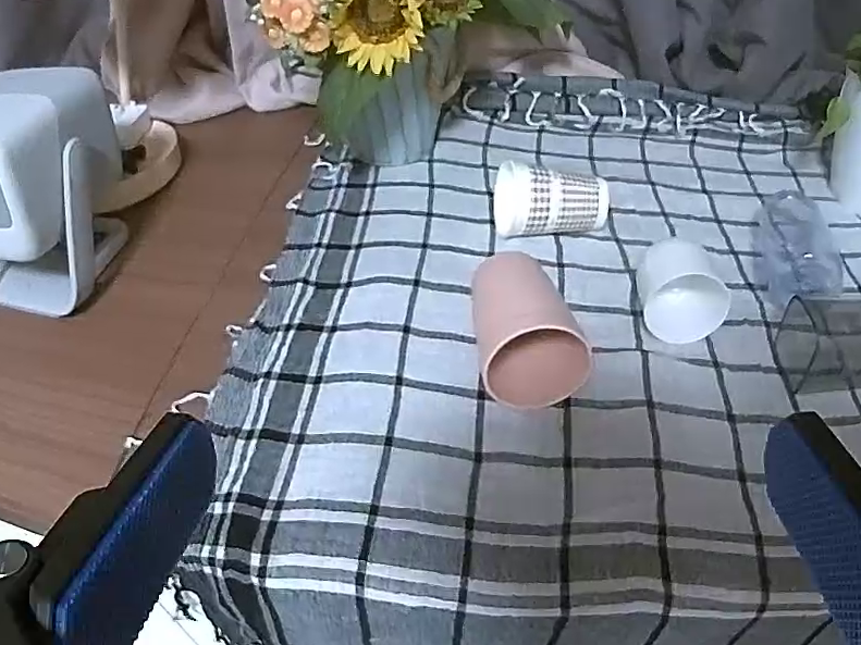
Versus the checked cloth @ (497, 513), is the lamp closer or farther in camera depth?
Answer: farther
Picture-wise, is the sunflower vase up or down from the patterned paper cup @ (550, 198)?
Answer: up
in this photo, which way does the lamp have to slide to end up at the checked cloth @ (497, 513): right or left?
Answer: right
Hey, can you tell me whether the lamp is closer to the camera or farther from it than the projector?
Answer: farther
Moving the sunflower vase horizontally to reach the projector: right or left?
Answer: left
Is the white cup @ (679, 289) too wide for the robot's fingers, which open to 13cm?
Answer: no
